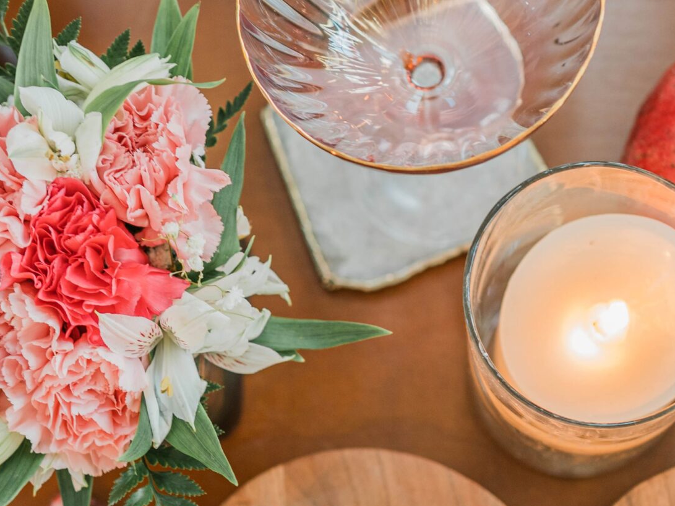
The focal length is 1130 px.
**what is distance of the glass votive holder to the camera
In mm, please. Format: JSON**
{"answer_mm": 424}

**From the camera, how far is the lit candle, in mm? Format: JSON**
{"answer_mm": 394}

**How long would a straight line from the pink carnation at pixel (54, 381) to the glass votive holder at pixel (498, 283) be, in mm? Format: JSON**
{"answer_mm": 195}

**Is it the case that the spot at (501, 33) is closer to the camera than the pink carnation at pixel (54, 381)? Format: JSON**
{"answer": false}

